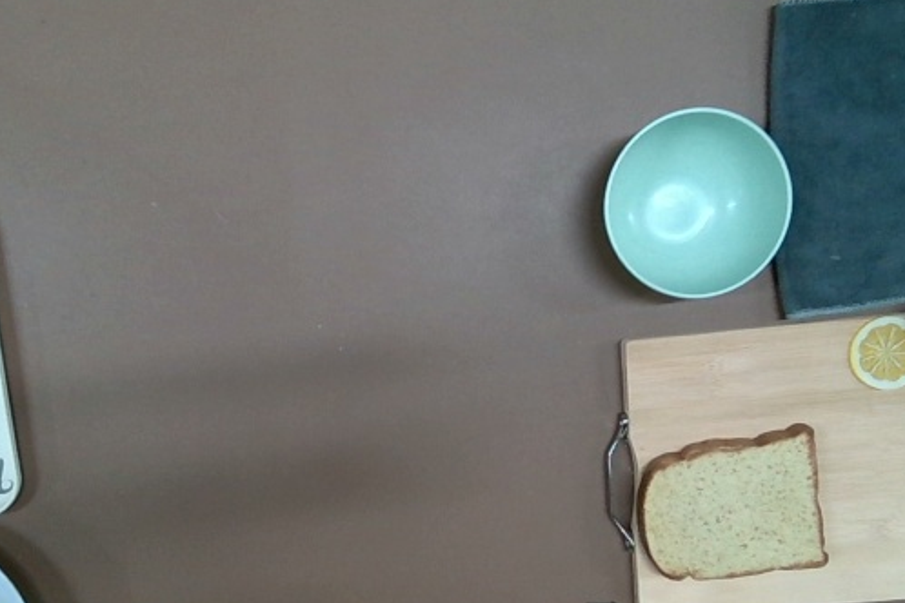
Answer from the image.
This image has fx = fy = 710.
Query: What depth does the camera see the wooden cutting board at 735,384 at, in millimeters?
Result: Roughly 558 millimeters.
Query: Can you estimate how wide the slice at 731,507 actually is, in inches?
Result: Roughly 5.5 inches.
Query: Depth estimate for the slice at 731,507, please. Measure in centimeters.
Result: Roughly 55.5 centimeters.
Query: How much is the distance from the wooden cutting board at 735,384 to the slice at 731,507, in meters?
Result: Roughly 0.098 meters.
